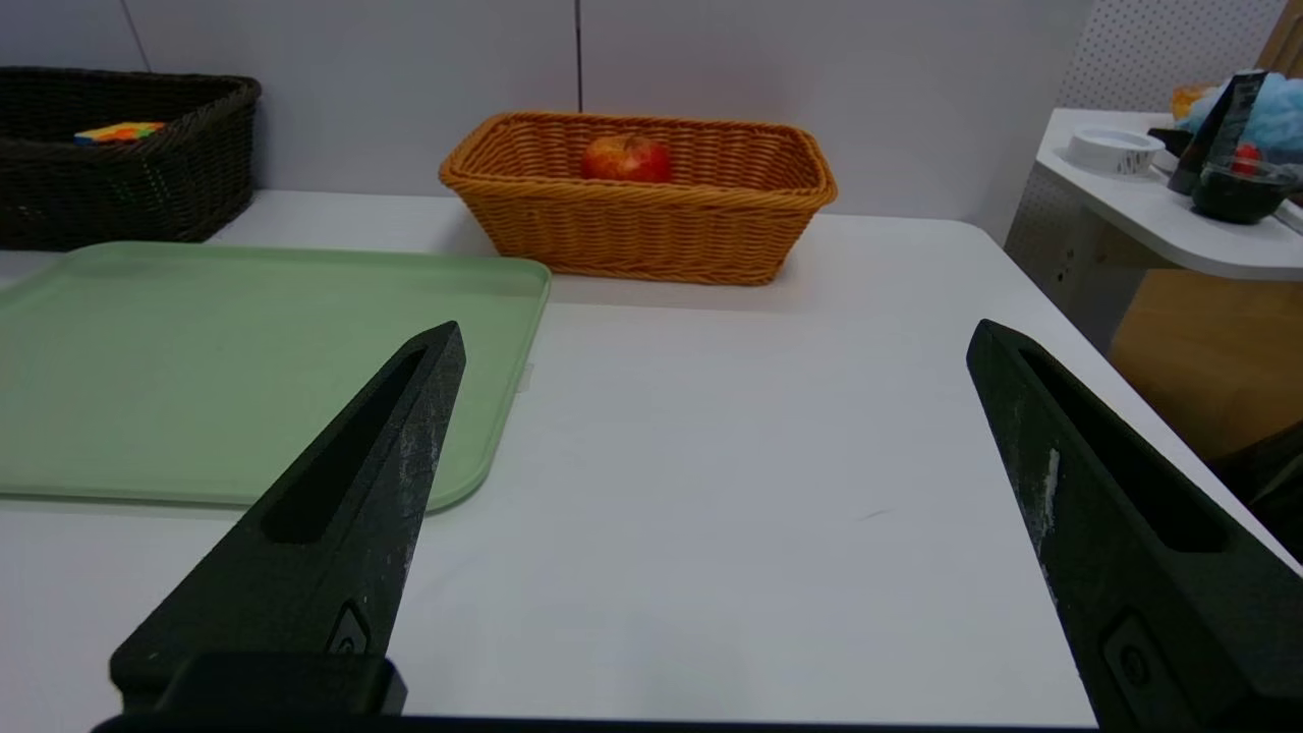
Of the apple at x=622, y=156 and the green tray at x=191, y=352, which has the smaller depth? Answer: the green tray
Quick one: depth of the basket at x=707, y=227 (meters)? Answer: 0.481m
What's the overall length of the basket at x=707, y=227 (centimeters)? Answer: 25.5cm
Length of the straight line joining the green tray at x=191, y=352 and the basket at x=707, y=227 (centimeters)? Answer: 35.2cm
